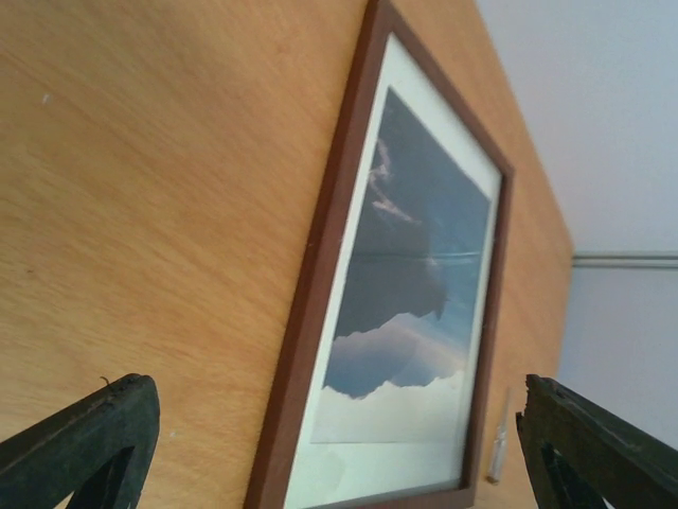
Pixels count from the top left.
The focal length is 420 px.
Input: Depth to pixel (216, 335), please. Answer in mm. Just the number.
Output: 247
Input: Let me check the distance from pixel (278, 197) to pixel (210, 88). Answer in mm. Just the number.
Output: 79
Input: What's the z-distance of pixel (428, 420) from the camera, in mm? Just the number.
Output: 431
Input: pixel (590, 79) or pixel (629, 411) nearer to camera
Output: pixel (590, 79)
Input: Tell me how much more distant pixel (274, 73) is than pixel (210, 88). Answer in mm. Just the number.
Output: 37
